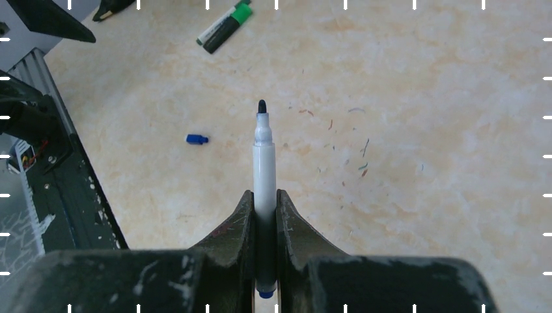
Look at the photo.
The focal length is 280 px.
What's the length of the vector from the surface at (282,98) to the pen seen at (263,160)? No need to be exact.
Around 31 centimetres

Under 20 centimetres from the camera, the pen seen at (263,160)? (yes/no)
Yes

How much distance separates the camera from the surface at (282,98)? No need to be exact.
Around 41 centimetres

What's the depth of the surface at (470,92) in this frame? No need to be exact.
Around 33 centimetres

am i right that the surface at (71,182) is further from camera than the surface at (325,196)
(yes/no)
Yes

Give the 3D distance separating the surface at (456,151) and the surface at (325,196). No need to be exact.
Around 15 centimetres

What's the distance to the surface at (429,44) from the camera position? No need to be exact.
Around 37 centimetres

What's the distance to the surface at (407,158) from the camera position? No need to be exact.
Around 32 centimetres

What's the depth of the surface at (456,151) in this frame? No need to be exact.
Around 31 centimetres

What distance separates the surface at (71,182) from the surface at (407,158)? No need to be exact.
Around 53 centimetres

